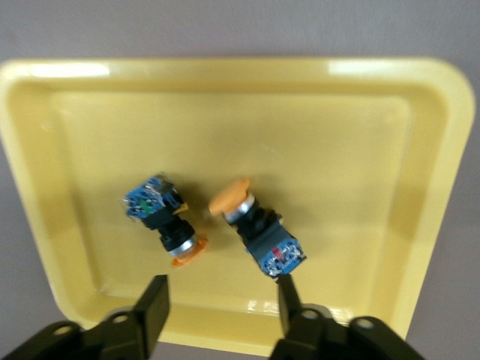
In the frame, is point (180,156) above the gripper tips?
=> yes
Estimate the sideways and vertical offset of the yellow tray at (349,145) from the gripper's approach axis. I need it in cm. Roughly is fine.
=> 9 to the right, then 8 up
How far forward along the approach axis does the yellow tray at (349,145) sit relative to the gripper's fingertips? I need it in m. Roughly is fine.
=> 0.06
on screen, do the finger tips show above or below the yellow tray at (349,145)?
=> below
